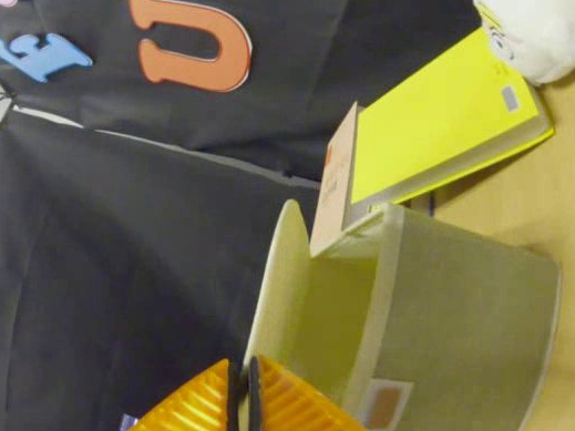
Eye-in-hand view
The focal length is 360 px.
### Depth to the box @ (x=466, y=332), please. Give it in centimeters. Number only.
18.7

### depth of the surface at (x=41, y=419)
Give it in centimeters. Number only.
81.0

### Hey, which is nearer the camera, the yellow book @ (x=444, y=122) or the surface at (x=371, y=426)?
surface at (x=371, y=426)

### Determine whether the surface at (x=424, y=11) is positioned farther from the camera than the surface at (x=76, y=352). True or false?
false

### Can you tell how far the surface at (x=73, y=95) is from the camera? Give it in centimeters. Number only.
90.5

